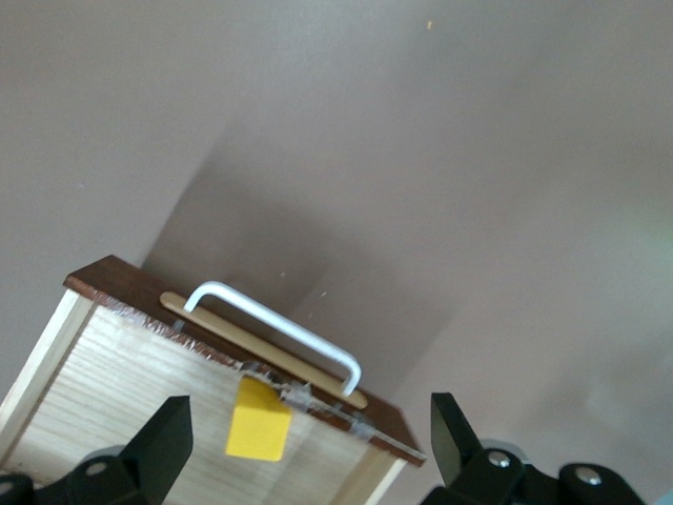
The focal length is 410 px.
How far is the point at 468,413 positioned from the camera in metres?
0.557

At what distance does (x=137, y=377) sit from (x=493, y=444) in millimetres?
482

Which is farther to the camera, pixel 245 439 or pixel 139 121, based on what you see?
pixel 139 121

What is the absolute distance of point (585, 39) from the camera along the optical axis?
43.1 cm

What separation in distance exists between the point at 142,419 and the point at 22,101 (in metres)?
0.333

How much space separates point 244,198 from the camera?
17.59 inches

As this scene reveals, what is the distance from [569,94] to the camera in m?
0.446

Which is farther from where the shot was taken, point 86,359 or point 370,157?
point 370,157

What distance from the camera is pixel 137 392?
1.217ft

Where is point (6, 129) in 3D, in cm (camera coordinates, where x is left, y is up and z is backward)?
(33.4, 12.5, -40.5)

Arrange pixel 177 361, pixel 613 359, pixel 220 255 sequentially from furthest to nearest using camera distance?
pixel 613 359 → pixel 220 255 → pixel 177 361

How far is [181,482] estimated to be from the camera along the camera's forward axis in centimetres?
39.6

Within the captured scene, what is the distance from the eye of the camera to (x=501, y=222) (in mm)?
482

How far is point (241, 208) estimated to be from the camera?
1.474 ft

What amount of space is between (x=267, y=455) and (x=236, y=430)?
37 millimetres

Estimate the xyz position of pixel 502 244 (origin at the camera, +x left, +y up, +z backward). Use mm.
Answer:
(-197, 12, -490)

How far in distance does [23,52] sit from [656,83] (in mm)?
661

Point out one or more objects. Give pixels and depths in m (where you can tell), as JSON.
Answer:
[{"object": "block", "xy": [260, 422], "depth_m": 0.342}, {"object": "drawer", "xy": [115, 390], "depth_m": 0.367}, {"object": "handle", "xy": [279, 327]}]
